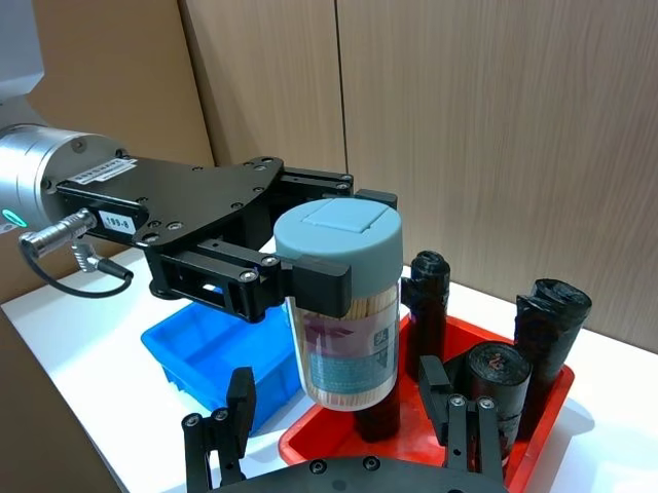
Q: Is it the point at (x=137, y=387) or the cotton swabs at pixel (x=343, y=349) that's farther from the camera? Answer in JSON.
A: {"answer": "point at (x=137, y=387)"}
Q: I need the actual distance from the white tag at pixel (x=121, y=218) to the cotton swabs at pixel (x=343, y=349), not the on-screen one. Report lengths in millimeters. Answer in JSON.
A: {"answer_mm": 112}
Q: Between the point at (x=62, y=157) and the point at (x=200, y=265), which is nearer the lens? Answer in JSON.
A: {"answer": "point at (x=200, y=265)"}
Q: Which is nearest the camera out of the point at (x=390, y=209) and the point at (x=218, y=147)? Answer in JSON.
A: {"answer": "point at (x=390, y=209)"}
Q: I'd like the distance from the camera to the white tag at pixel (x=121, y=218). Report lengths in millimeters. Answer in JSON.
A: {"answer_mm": 178}
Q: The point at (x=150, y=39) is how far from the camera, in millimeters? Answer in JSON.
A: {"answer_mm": 777}
